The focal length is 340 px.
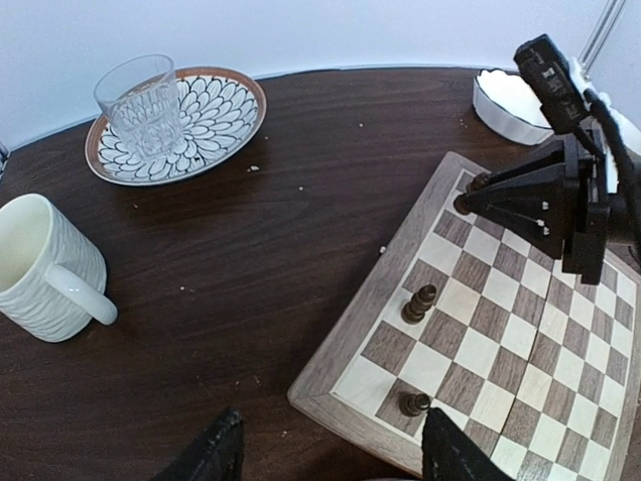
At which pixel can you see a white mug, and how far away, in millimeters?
(44, 264), 180 millimeters

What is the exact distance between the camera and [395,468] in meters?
0.196

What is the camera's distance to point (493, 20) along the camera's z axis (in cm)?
45.6

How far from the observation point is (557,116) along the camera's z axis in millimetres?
145

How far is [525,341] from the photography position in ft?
0.735

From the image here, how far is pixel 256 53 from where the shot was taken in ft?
1.377

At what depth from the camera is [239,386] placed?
8.82 inches

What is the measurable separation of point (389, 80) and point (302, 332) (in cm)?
37.8

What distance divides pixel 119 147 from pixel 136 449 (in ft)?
1.003

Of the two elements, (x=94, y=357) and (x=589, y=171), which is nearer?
(x=589, y=171)

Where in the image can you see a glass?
(141, 104)

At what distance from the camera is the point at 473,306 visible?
0.239m

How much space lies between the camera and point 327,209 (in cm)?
31.2

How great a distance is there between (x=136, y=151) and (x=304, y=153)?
179mm

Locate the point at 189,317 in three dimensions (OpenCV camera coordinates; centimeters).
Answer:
(-10.3, 6.0, 25.0)

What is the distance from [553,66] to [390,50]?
0.407m

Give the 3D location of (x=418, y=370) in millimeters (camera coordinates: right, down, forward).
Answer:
(67, 88, 212)

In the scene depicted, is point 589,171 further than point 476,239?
No

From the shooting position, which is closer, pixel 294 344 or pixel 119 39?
pixel 294 344

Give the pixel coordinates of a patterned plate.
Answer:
(181, 123)
